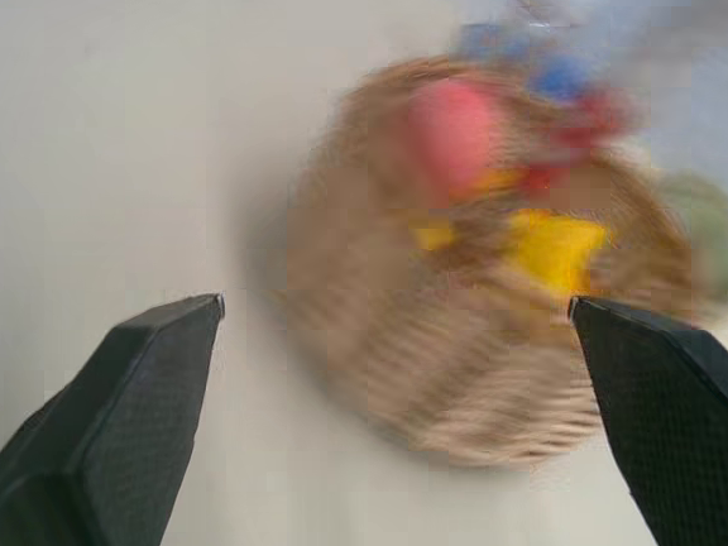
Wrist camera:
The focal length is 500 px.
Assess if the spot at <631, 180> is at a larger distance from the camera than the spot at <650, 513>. yes
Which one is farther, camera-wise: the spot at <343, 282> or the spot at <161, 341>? the spot at <343, 282>
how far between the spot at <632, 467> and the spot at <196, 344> 0.075 meters
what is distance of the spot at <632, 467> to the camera 0.079 meters
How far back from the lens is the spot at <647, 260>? 0.299 meters
